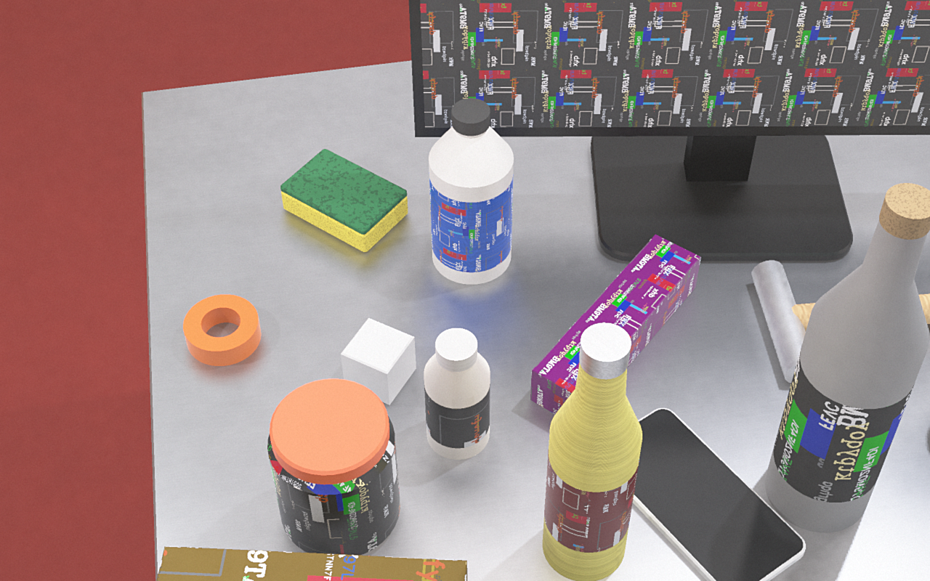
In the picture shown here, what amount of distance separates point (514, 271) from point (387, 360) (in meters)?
0.170

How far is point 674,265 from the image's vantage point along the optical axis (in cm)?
111.8

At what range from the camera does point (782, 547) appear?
97.7 centimetres

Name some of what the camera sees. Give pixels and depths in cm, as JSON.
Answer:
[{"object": "monitor", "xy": [692, 92], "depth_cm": 113.6}, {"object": "jar", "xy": [334, 468], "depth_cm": 90.3}]

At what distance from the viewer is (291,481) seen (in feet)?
3.013

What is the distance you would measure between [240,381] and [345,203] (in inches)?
7.52

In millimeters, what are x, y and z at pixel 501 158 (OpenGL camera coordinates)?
(29, 104, -1080)

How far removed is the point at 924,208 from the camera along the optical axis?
2.594 feet

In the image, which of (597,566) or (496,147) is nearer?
(597,566)

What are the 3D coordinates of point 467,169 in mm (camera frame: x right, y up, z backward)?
(2, 95, -1070)

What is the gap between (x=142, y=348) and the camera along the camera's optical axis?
1905 millimetres

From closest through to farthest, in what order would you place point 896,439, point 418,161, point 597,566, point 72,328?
point 597,566 → point 896,439 → point 418,161 → point 72,328

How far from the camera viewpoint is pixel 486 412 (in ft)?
3.332

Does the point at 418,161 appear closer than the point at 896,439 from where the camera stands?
No

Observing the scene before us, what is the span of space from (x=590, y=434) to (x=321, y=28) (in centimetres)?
165.8

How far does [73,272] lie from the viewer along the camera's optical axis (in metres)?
2.002

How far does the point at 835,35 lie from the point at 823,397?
1.134 feet

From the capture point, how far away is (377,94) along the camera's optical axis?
132.5 centimetres
